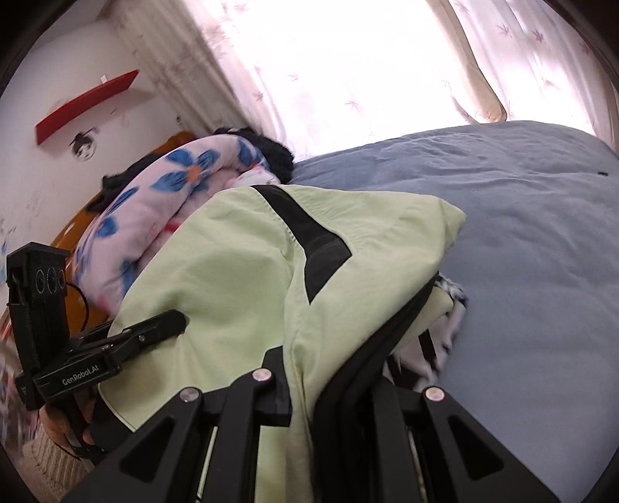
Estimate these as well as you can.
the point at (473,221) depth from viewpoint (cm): 35.6
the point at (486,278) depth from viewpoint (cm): 28.4
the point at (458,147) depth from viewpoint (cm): 55.1
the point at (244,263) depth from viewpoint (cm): 17.1
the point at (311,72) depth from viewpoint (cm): 72.1
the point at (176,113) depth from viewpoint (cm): 106.6
